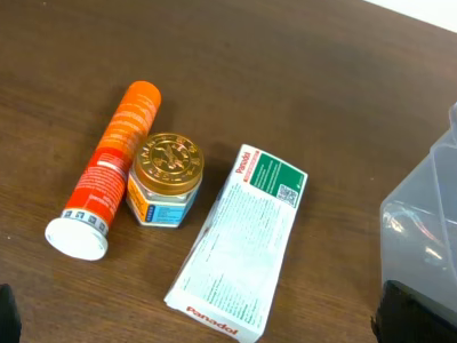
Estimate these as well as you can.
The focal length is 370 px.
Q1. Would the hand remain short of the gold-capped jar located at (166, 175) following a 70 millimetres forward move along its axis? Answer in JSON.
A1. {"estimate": true}

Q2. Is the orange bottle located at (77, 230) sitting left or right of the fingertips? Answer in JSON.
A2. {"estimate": "left"}

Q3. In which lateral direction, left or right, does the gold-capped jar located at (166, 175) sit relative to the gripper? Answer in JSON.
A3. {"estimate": "left"}

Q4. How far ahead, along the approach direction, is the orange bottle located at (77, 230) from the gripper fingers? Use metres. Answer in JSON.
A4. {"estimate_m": 0.092}

